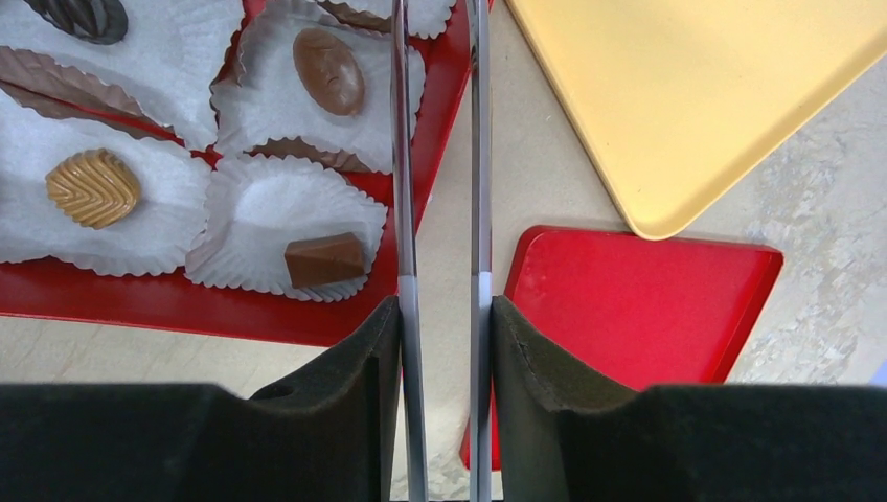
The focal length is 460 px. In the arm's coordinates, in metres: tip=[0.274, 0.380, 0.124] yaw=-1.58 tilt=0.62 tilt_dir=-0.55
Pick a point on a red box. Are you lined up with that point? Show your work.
Red box: pixel (50, 290)
Spot straight below the gripper: (386, 228)
Gap right in the picture ~ -0.134 m
Gap up in the picture ~ -0.004 m
Picture right, in the arm's axes = (cos(yaw), sin(yaw)) = (cos(-1.58), sin(-1.58)) = (-0.009, -1.000)
Picture up, in the arm's axes = (-sin(yaw), cos(yaw)) = (1.000, -0.009)
Move = gap right * picture right + gap up * picture up = -0.134 * (-0.009, -1.000) + (-0.004) * (1.000, -0.009) = (-0.003, 0.134) m
Target = tip + move = (0.274, 0.380) + (-0.003, 0.134) = (0.271, 0.514) m
Length of the move = sqrt((-0.003)**2 + 0.134**2) = 0.134 m
Lined up (within 0.02 m)? 0.134 >= 0.02, so no
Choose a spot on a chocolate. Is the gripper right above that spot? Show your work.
Chocolate: pixel (327, 68)
Spot straight below the gripper: (386, 228)
Gap right in the picture ~ -0.022 m
Gap up in the picture ~ 0.074 m
Picture right, in the arm's axes = (cos(yaw), sin(yaw)) = (cos(-1.58), sin(-1.58)) = (-0.009, -1.000)
Picture up, in the arm's axes = (-sin(yaw), cos(yaw)) = (1.000, -0.009)
Move = gap right * picture right + gap up * picture up = -0.022 * (-0.009, -1.000) + 0.074 * (1.000, -0.009) = (0.074, 0.021) m
Target = tip + move = (0.274, 0.380) + (0.074, 0.021) = (0.348, 0.401) m
Length of the move = sqrt(0.074**2 + 0.021**2) = 0.077 m
Lined up (within 0.02 m)? 0.077 >= 0.02, so no
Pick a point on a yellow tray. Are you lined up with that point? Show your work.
Yellow tray: pixel (691, 78)
Spot straight below the gripper: (386, 228)
Gap right in the picture ~ 0.194 m
Gap up in the picture ~ 0.071 m
Picture right, in the arm's axes = (cos(yaw), sin(yaw)) = (cos(-1.58), sin(-1.58)) = (-0.009, -1.000)
Picture up, in the arm's axes = (-sin(yaw), cos(yaw)) = (1.000, -0.009)
Move = gap right * picture right + gap up * picture up = 0.194 * (-0.009, -1.000) + 0.071 * (1.000, -0.009) = (0.069, -0.195) m
Target = tip + move = (0.274, 0.380) + (0.069, -0.195) = (0.343, 0.185) m
Length of the move = sqrt(0.069**2 + (-0.195)**2) = 0.207 m
Lined up (within 0.02 m)? 0.207 >= 0.02, so no
